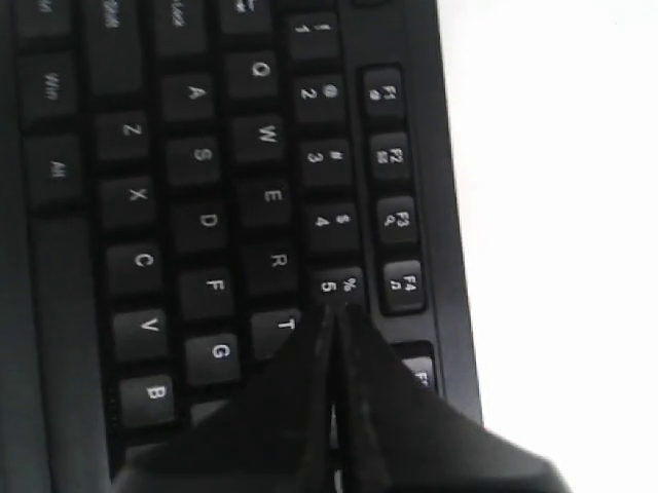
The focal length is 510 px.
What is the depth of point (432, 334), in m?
0.150
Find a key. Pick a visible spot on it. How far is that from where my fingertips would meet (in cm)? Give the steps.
Where the fingertips would meet: at (335, 367), depth ≈ 12.0 cm
Key: at (140, 333), depth ≈ 14.3 cm
Ahead = object depth - fingertip depth = 14.3 - 12.0 = 2.3 cm
Right of the fingertips ≈ -5.4 cm
Down from the fingertips ≈ -0.3 cm
Total distance = sqrt(ahead^2 + right^2 + down^2) = sqrt(2.3^2 + (-5.4)^2 + (-0.3)^2) = 5.9 cm
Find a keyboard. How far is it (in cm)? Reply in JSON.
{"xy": [224, 164], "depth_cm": 14.7}
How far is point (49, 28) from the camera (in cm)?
14.5
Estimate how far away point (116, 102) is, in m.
0.146
